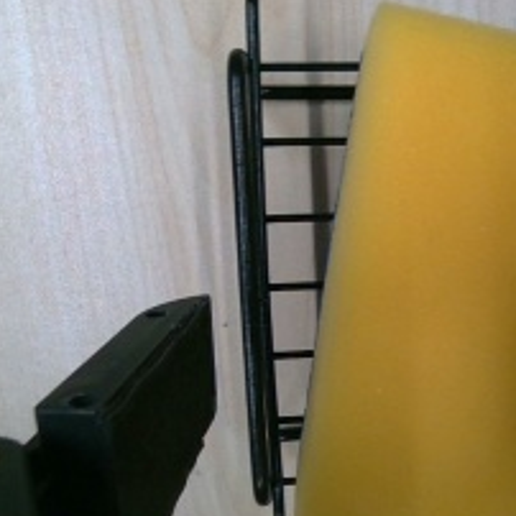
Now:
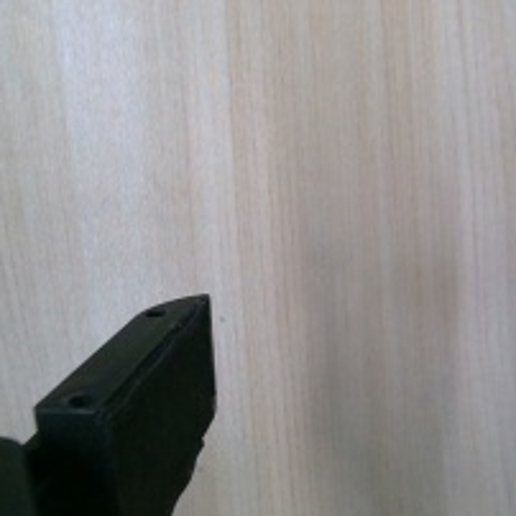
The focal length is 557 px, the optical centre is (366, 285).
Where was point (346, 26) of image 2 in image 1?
[8, 144]
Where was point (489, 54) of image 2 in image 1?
[146, 163]
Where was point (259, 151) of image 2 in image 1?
out of view
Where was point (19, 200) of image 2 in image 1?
out of view
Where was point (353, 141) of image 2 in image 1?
[27, 245]
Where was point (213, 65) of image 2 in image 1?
out of view
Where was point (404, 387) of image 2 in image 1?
hidden
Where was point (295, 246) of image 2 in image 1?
out of view
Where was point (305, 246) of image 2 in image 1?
out of view
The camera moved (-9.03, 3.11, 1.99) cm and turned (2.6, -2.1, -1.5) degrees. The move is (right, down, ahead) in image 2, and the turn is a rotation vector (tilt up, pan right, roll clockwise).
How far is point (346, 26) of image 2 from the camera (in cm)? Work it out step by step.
Same point in image 1: (8, 144)
Lens distortion: small
With the camera's turn undone = (8, 144) rotated by (-2.6, 2.1, 1.5) degrees = (43, 165)
Shift in x = 43 - 346 = -303 px
Pixels from centre = 43 - 366 = -323 px
Depth = (focal length * move right - pixels from centre * move ahead) / shift = (557 * (-9.03) - (-323) * 1.99) / (-303) = (-5029.71 - (-642.77)) / (-303) = -4386.94 / (-303) = 14.5 cm
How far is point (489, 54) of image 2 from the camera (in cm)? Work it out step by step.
Same point in image 1: (146, 163)
Lens distortion: small
With the camera's turn undone = (146, 163) rotated by (-2.6, 2.1, 1.5) degrees = (174, 185)
Shift in x = 174 - 489 = -315 px
Pixels from centre = 174 - 366 = -192 px
Depth = (focal length * move right - pixels from centre * move ahead) / shift = (557 * (-9.03) - (-192) * 1.99) / (-315) = (-5029.71 - (-382.08)) / (-315) = -4647.63 / (-315) = 14.8 cm
